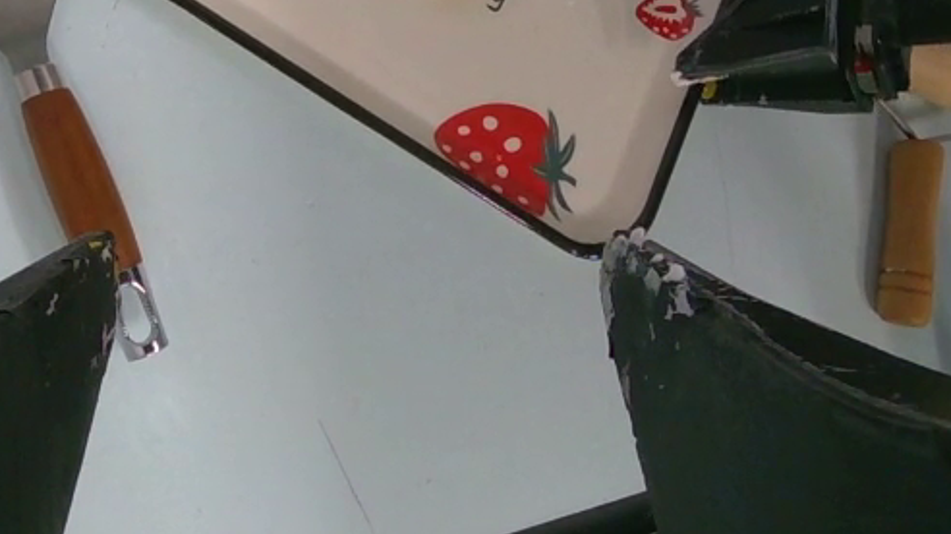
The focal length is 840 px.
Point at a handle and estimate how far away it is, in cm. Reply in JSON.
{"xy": [921, 153], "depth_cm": 52.5}
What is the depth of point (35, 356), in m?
0.113
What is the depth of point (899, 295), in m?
0.509
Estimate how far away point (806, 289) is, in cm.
50.2
